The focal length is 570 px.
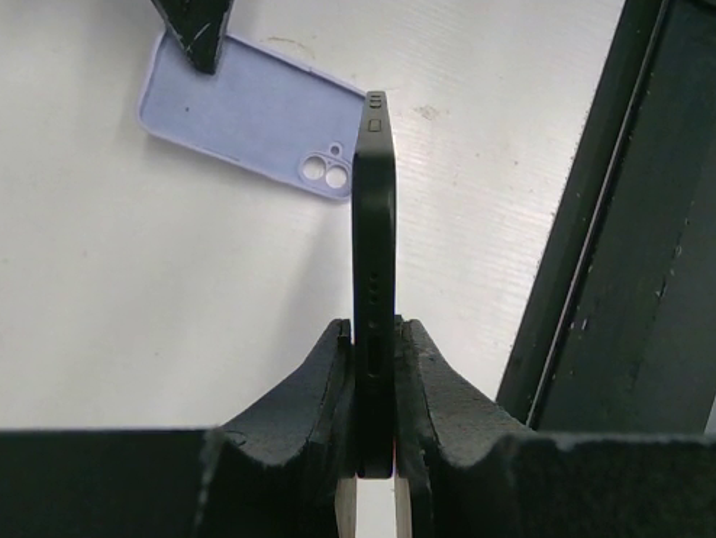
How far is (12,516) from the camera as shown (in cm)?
3.2

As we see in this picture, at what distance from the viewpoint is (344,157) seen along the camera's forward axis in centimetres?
40.2

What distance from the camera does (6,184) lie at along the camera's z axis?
39.0cm

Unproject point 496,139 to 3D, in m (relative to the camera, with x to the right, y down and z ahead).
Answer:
(0.102, -0.094, 0.411)

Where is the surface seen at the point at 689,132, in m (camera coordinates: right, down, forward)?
(0.254, -0.104, 0.421)

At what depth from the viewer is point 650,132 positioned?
420 millimetres

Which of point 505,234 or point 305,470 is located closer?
point 305,470

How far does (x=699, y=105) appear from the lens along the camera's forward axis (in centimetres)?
42.2

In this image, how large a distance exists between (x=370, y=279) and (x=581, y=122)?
37.1 cm

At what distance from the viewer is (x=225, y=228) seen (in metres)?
0.398

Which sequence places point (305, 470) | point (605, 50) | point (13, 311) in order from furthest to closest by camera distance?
point (605, 50) > point (13, 311) > point (305, 470)

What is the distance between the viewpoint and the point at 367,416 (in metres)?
0.112

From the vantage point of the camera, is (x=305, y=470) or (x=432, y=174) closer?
(x=305, y=470)

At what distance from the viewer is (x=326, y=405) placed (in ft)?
0.293

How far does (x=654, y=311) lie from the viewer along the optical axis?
416mm

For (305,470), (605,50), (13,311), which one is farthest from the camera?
(605,50)

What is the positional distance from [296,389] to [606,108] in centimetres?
40.7

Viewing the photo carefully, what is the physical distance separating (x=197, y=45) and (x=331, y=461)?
0.316 metres

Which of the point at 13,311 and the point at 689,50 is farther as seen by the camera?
the point at 689,50

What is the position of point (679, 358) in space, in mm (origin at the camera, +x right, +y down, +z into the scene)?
(242, 68, 416)

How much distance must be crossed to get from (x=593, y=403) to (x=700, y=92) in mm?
253

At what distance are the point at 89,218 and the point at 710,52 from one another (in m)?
0.476

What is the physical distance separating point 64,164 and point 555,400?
0.385 meters
